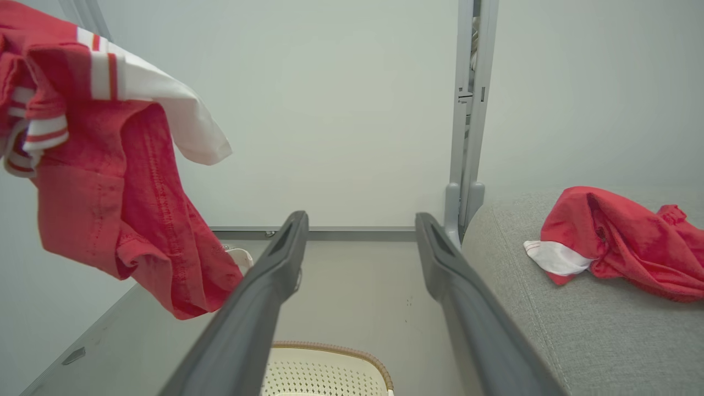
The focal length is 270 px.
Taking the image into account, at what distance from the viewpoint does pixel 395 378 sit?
56.4 centimetres

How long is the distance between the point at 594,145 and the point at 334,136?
0.69 meters

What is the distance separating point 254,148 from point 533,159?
0.81m

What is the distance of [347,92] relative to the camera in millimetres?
725

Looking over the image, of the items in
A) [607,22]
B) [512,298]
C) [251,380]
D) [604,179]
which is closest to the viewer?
[251,380]

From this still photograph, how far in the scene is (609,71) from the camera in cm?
59.7

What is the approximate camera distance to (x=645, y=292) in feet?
0.90

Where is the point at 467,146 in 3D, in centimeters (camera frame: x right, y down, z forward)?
(32.0, -14.1, 74.3)

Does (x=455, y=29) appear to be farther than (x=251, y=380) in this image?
Yes

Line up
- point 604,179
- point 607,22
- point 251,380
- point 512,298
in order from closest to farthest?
1. point 251,380
2. point 512,298
3. point 607,22
4. point 604,179

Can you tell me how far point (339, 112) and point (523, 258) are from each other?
569 mm

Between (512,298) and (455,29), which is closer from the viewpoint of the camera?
(512,298)

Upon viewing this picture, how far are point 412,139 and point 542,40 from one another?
36.4cm

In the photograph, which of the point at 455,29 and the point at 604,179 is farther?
the point at 604,179

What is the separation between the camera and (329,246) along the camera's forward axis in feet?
3.21

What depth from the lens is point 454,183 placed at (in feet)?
2.59

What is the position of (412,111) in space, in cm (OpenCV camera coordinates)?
(16.5, -22.9, 72.2)

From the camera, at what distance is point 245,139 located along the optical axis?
0.84m

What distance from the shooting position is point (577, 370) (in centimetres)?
24.4

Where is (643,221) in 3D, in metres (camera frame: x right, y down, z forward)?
(0.296, 0.024, 0.261)

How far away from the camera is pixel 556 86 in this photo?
24.88 inches

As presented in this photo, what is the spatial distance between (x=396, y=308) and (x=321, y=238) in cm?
40.5

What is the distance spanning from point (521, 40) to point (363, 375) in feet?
2.55
